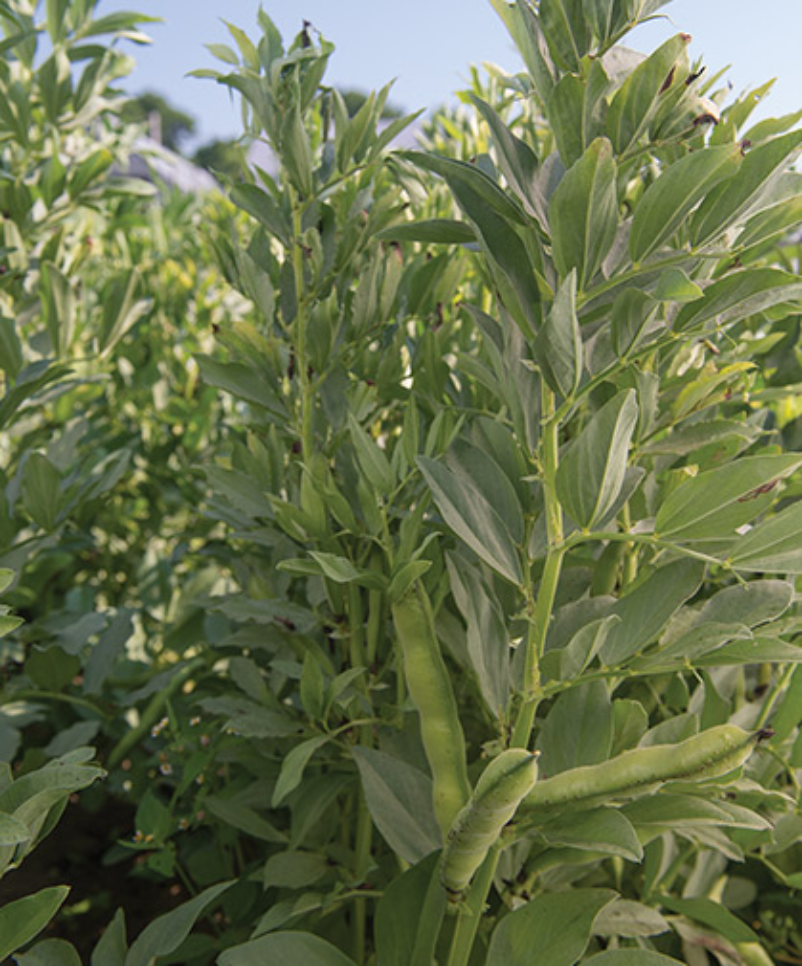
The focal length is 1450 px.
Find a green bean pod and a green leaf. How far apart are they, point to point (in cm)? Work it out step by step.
Green bean pod: pixel (433, 704), depth ≈ 78.9 cm
Green leaf: pixel (492, 232), depth ≈ 75.6 cm
Gap in the image plane ≈ 25.3 cm
Depth gap = 78.9 − 75.6 = 3.3 cm
Straight-line distance = √(gap in the image plane² + depth gap²) = √(25.3² + 3.3²) = 25.5 cm
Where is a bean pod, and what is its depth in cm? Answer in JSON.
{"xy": [647, 768], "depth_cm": 71.2}
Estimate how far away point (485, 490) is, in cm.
80.0
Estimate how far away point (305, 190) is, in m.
0.913
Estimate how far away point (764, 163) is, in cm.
72.4
